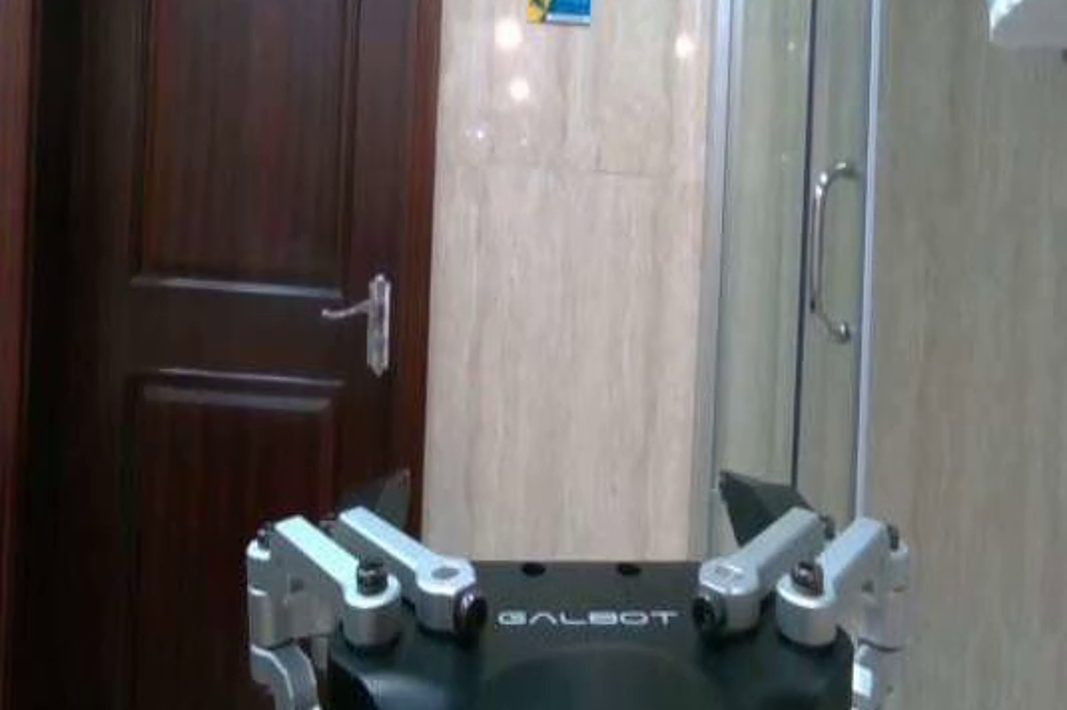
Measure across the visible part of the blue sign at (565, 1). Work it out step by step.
True size ≈ 12.3 cm
Opposite edges: (527, 1), (591, 1)
Apparent size = 591 - 527 = 64 px
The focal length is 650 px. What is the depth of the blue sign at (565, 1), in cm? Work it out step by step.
Distance from the camera = focal length × true size / apparent size = 650 × 12.3 / 64 = 124.9 cm
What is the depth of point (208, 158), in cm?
132.8
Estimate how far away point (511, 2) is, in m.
1.24
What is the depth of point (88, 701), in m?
1.31
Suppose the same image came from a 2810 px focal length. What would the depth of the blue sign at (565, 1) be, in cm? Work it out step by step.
Distance from the camera = focal length × true size / apparent size = 2810 × 12.3 / 64 = 540.0 cm
